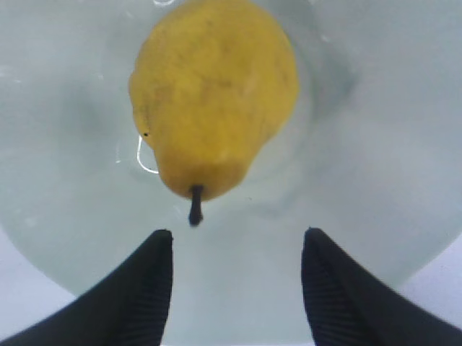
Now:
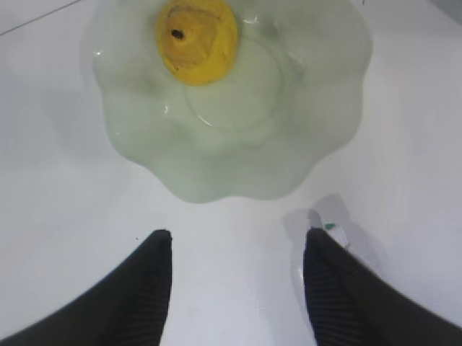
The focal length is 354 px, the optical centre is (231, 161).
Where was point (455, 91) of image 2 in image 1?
out of view
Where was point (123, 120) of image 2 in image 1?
[31, 185]
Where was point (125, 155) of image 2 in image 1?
[37, 255]
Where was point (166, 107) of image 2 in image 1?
[120, 142]
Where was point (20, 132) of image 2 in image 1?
out of view
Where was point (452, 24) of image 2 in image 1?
out of view
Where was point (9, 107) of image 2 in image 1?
out of view
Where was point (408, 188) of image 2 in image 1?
out of view
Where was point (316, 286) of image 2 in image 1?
on the gripper
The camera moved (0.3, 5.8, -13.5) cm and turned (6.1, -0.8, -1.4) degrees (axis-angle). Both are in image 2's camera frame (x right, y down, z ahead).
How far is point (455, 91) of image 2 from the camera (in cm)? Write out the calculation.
Same point in image 1: out of view, so can't triangulate
Depth ≈ 32.2 cm
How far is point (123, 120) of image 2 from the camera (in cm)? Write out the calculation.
Same point in image 1: (31, 185)
Lens distortion: small
Corrected for the turn = (31, 185) rotated by (-6.1, 0.8, 1.4) degrees = (34, 218)
Disparity in y = 218 - 120 = 98 px
Pixels from centre = 218 - 161 = 57 px
Depth = (focal length · move down - pixels from centre · move ahead) / disparity = (354 · 5.8 - 57 · (-13.5)) / 98 = (2053.2 - (-769.5)) / 98 = 2822.7 / 98 = 28.8 cm
